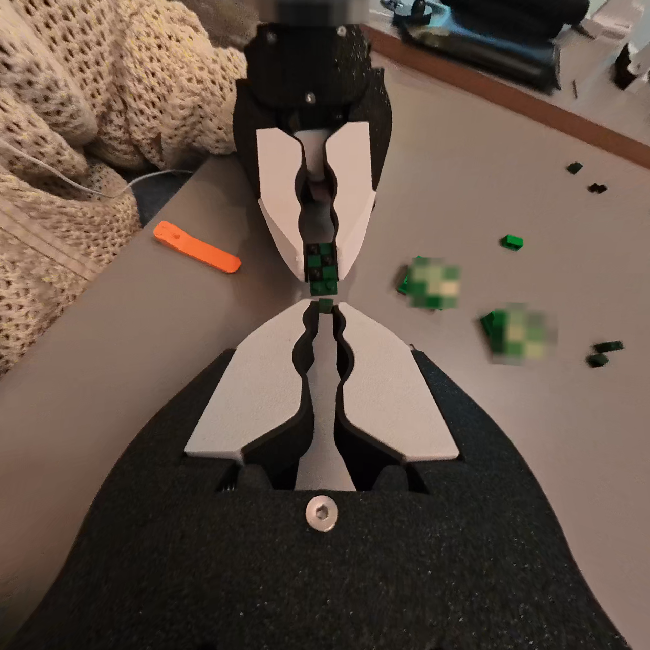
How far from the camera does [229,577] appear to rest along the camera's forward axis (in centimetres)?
4.2

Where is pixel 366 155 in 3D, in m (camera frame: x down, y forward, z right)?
(-0.100, 0.160, 0.024)

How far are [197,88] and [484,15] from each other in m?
0.426

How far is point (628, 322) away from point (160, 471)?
0.383 metres

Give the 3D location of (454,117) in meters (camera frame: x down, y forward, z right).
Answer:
(-0.255, 0.335, 0.159)

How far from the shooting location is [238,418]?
0.232ft

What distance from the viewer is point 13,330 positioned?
0.599 ft

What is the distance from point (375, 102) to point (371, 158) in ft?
0.109

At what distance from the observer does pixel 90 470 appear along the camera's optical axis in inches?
6.63

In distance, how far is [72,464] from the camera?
0.168 m

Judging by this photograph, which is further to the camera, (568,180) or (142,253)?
(568,180)

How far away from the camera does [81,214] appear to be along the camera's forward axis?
0.657 ft

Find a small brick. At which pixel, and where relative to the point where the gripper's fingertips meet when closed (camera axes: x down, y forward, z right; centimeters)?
(325,304), offset (-0.2, 1.6, 0.0)

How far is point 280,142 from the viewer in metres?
0.162

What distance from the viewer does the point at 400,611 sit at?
0.039 metres

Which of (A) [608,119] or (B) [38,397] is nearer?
(B) [38,397]

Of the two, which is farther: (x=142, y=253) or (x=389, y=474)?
(x=142, y=253)

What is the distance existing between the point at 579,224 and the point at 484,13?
33.3cm
